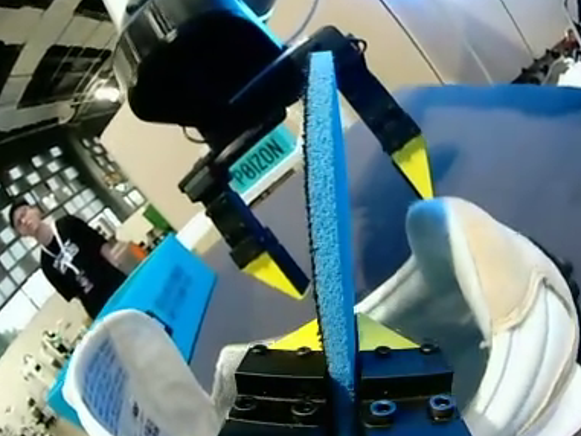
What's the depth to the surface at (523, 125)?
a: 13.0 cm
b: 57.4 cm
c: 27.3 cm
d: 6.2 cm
c
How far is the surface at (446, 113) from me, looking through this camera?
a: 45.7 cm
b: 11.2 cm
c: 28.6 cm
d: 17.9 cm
a
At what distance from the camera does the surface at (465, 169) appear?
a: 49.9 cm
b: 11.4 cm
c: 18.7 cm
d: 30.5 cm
d
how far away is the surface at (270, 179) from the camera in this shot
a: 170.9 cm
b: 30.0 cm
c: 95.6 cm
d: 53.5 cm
a
